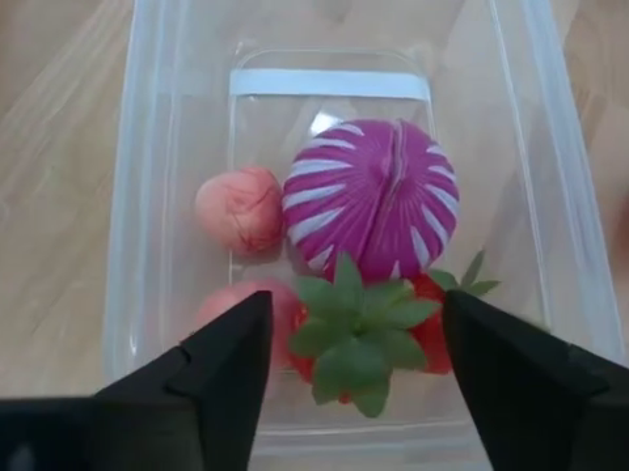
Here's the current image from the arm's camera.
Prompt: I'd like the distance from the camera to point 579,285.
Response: About 158 millimetres.

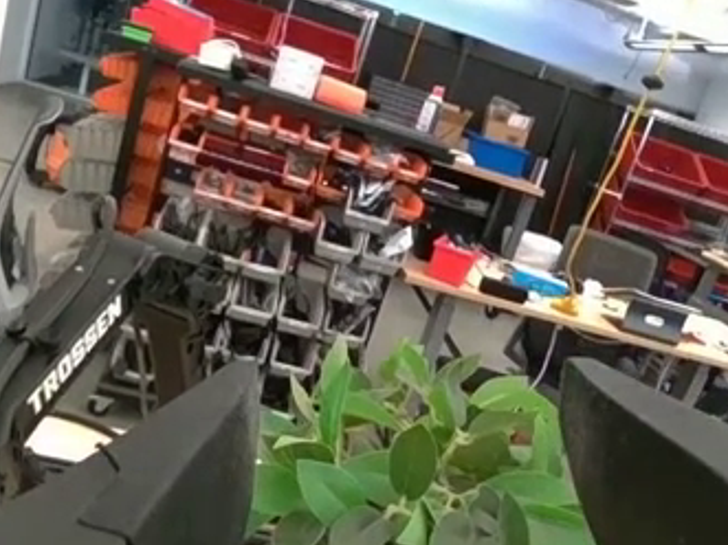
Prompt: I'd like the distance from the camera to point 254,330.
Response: About 2422 millimetres.

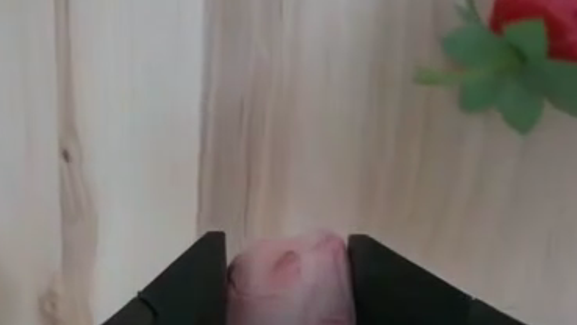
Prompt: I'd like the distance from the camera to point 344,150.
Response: About 141 millimetres.

